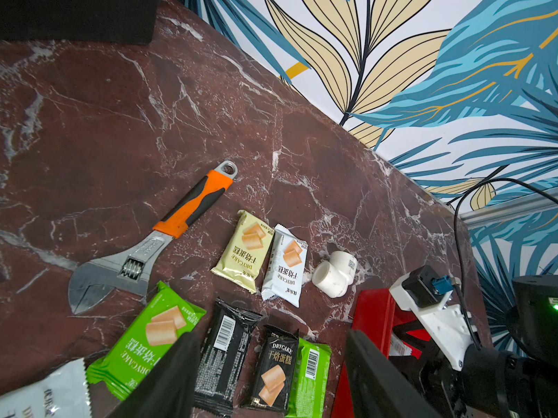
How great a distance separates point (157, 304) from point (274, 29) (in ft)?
1.327

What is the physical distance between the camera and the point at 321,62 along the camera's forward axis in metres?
0.414

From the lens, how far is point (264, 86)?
391 millimetres

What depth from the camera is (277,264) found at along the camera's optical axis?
0.929 ft

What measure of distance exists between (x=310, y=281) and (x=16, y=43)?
392mm

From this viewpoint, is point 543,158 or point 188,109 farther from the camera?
point 543,158

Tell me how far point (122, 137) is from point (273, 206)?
0.191 m

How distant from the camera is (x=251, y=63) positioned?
390 millimetres

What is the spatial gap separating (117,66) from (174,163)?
12.2 cm

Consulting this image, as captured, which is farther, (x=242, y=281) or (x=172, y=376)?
(x=242, y=281)

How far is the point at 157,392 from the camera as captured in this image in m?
0.063

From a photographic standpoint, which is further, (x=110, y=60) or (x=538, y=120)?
(x=538, y=120)

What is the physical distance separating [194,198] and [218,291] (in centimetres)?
9.7

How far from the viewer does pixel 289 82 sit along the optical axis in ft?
1.473

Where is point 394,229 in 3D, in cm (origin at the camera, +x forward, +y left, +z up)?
(47.9, -23.1, -3.8)

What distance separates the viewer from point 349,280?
1.039ft

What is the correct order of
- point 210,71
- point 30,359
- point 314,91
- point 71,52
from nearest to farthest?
point 30,359, point 71,52, point 210,71, point 314,91

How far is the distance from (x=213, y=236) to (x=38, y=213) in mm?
149

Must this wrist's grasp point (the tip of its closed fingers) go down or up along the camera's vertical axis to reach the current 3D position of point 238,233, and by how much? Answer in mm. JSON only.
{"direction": "up", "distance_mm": 24}

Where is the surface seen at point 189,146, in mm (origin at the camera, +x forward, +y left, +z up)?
(280, 109, 71)

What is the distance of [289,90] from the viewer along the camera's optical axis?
42.5 cm

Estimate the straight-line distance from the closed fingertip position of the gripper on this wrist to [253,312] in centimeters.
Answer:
16.1

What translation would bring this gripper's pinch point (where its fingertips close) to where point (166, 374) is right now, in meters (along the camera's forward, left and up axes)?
(-0.026, 0.030, 0.004)

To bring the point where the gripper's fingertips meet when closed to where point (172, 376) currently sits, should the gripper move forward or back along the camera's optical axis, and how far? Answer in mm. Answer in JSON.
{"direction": "back", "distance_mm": 25}

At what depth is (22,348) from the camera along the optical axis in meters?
0.161

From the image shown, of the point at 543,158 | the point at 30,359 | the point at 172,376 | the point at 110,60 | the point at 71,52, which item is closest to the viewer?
the point at 172,376

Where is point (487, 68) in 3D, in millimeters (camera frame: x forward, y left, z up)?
(395, -340, 216)
